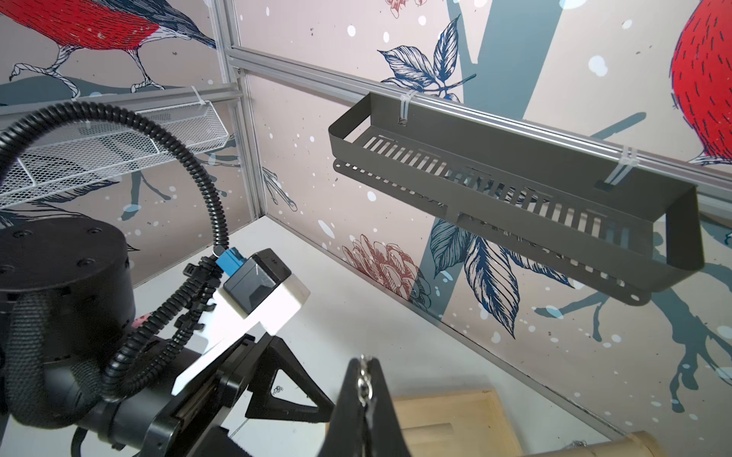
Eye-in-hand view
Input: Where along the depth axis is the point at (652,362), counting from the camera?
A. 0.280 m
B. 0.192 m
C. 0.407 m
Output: C. 0.407 m
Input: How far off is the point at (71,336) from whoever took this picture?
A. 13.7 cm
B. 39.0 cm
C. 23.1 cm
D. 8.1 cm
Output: A. 13.7 cm
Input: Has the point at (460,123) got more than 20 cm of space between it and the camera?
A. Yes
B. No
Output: A. Yes
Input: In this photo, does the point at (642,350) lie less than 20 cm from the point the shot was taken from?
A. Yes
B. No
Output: B. No
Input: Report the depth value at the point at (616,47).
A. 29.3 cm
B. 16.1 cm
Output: A. 29.3 cm
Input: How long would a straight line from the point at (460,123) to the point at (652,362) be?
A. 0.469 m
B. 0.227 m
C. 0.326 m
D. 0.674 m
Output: A. 0.469 m
